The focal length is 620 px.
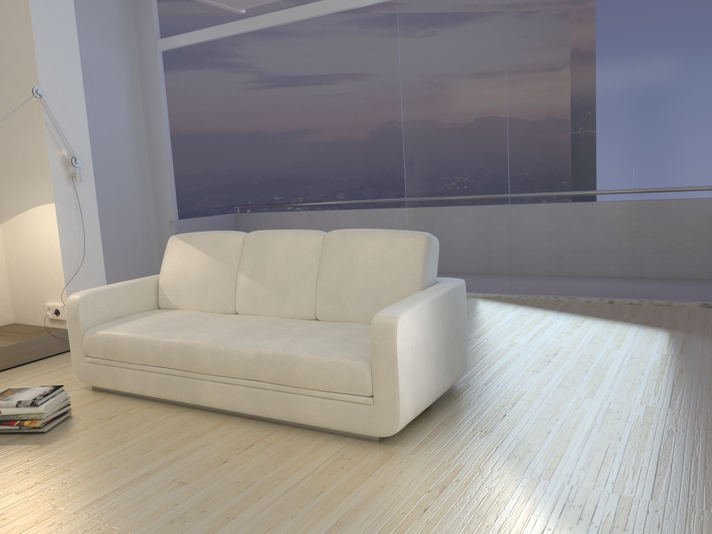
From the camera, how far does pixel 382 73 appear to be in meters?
11.0

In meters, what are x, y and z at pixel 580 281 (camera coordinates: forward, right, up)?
(5.18, 1.89, -0.13)

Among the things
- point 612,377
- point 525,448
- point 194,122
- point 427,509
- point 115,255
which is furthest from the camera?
point 194,122

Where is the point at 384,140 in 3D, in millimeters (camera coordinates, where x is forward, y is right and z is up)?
(11138, 509, 2292)

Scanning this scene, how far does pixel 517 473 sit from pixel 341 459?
69 cm

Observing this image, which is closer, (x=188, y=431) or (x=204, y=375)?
(x=188, y=431)

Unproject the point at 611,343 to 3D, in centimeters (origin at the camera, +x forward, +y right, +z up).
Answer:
(393, 163, -48)

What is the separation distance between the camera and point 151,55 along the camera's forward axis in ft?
23.6

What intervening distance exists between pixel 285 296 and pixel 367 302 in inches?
20.8

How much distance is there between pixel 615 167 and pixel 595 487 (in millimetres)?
3389

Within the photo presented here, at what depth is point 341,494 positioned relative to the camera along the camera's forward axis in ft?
7.32

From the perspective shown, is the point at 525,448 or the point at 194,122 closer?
the point at 525,448

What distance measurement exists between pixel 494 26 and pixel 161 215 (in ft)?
14.6

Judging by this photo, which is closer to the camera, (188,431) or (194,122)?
(188,431)

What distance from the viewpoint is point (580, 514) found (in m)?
2.01

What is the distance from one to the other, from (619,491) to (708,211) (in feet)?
10.7

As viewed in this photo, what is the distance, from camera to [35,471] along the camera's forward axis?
101 inches

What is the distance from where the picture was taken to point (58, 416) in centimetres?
308

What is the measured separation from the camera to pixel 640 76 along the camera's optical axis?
15.5ft

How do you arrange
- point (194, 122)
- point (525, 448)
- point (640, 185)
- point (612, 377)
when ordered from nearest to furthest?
point (525, 448)
point (612, 377)
point (640, 185)
point (194, 122)

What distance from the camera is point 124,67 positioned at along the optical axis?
7.17m

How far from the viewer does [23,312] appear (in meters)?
4.80

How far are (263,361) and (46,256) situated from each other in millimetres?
2553
